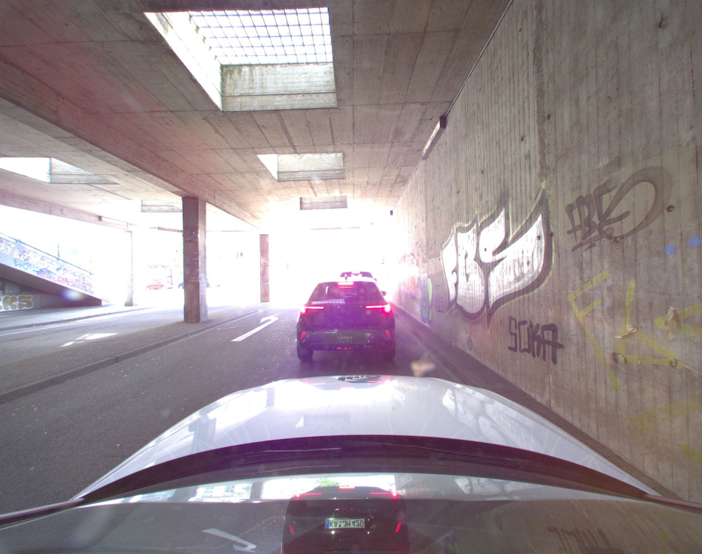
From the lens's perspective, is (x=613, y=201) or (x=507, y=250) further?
(x=507, y=250)

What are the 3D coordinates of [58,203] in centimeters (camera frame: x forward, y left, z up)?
(1108, 1255, 302)

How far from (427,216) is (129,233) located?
57.7ft

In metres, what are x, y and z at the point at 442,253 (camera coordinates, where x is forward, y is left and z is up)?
(6.08, -1.99, 0.49)

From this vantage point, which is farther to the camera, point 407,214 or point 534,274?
point 407,214

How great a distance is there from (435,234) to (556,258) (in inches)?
158

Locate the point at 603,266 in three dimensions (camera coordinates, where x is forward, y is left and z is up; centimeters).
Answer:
(216, -204, 7)

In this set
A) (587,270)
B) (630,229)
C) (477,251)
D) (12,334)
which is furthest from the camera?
(12,334)

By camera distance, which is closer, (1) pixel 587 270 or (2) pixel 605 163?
(2) pixel 605 163

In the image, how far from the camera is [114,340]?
20.0 feet

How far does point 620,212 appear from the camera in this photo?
200 cm

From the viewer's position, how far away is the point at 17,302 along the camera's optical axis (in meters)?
13.1

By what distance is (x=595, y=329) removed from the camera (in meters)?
2.24

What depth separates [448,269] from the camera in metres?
5.79

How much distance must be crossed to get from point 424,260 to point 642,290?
569 cm

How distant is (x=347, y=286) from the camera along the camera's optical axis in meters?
4.94

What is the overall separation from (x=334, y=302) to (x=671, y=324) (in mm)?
3657

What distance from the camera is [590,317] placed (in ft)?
7.52

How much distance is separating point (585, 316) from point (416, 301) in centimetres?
634

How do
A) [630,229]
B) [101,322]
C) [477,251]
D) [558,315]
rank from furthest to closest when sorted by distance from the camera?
[101,322]
[477,251]
[558,315]
[630,229]

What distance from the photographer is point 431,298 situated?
22.9 feet

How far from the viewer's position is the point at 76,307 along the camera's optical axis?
1534cm

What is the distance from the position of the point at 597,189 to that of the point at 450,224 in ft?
10.9
